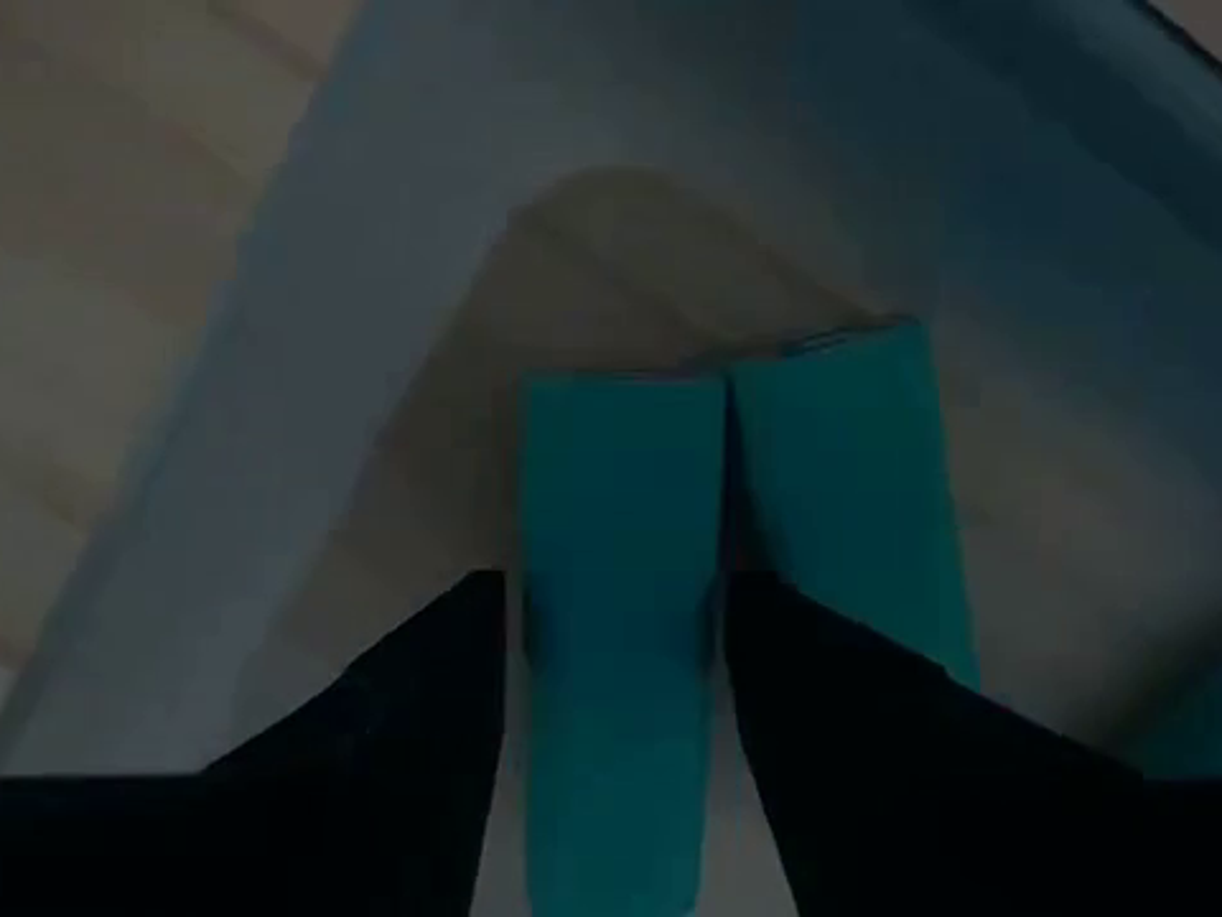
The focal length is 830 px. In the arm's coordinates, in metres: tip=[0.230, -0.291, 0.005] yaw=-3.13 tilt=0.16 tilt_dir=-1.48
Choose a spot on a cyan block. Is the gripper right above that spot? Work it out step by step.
Cyan block: pixel (614, 635)
Where the gripper would land: (618, 603)
Gap right in the image ≈ -0.001 m
Gap up in the image ≈ -0.002 m
Image right, in the arm's axes = (cos(yaw), sin(yaw)) = (cos(-3.13), sin(-3.13)) = (-1.000, -0.012)
Image up, in the arm's axes = (-sin(yaw), cos(yaw)) = (0.012, -1.000)
Move = gap right * image right + gap up * image up = -0.001 * (-1.000, -0.012) + (-0.002) * (0.012, -1.000) = (0.001, 0.002) m
Target = tip + move = (0.230, -0.291) + (0.001, 0.002) = (0.231, -0.289) m
Length of the move = sqrt(0.001^2 + 0.002^2) = 0.002 m
Lined up (within 0.02 m)? 0.002 < 0.02, so yes
